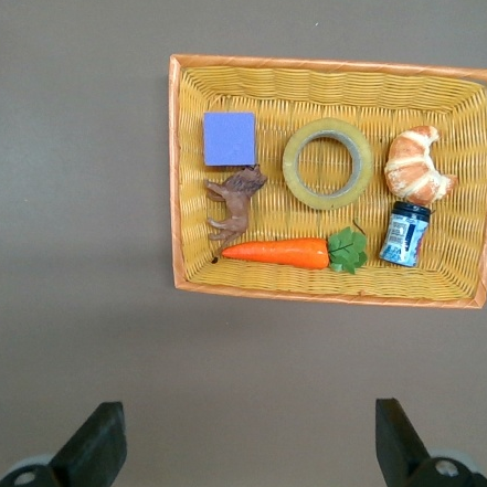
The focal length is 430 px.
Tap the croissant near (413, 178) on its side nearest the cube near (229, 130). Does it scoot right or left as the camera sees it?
Right.

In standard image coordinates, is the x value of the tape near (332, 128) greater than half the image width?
Yes.

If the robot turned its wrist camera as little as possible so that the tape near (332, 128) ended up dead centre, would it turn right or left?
Right.

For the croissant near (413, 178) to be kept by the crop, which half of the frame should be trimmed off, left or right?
Left.

